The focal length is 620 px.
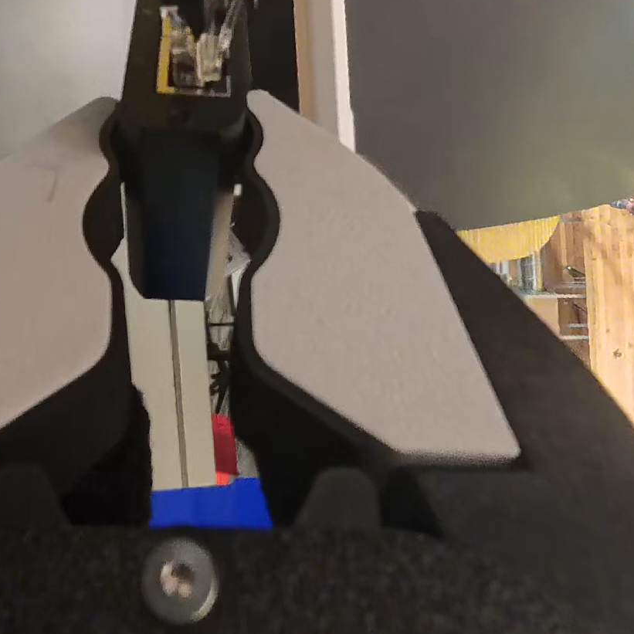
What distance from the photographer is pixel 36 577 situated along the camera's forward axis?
5.3 centimetres

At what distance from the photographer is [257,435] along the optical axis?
0.081 metres

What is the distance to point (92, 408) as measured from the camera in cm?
7.2

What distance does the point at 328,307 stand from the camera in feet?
0.271

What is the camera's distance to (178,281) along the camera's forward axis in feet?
0.425

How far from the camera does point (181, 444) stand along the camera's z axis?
0.512m

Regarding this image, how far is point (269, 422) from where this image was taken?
0.077 m

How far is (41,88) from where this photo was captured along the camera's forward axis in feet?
0.698
